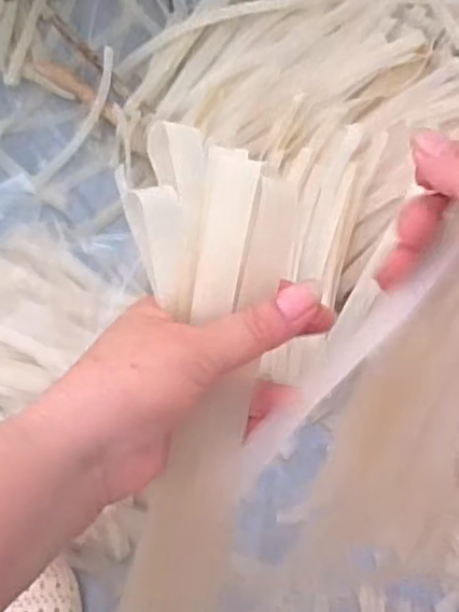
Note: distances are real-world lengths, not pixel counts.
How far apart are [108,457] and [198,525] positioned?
71 mm

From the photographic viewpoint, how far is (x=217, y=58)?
0.943 metres

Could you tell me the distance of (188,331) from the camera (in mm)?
290

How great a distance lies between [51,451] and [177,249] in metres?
0.104

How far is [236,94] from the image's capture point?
2.935 ft

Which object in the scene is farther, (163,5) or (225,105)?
(163,5)

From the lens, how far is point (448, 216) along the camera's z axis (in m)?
0.308

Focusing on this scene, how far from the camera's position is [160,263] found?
12.07 inches

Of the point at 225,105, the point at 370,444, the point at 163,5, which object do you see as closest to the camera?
the point at 370,444

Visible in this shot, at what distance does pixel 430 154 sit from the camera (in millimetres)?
302

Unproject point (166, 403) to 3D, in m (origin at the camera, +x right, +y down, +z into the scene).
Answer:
(-0.026, 0.040, 0.280)

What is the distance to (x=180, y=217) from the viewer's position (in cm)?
31.0

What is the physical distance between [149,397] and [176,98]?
70.2cm

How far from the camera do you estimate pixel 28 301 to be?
772mm

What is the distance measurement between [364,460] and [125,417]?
0.133 meters

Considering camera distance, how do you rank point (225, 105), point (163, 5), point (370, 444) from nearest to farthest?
point (370, 444), point (225, 105), point (163, 5)

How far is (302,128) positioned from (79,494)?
2.147 feet

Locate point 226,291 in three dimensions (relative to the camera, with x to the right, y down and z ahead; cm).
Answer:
(-0.1, -0.5, 30.9)

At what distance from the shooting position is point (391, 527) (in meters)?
0.342

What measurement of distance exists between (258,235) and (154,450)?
10.3 cm

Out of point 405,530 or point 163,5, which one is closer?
point 405,530

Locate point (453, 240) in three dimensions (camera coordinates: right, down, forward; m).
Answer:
(0.093, -0.026, 0.303)
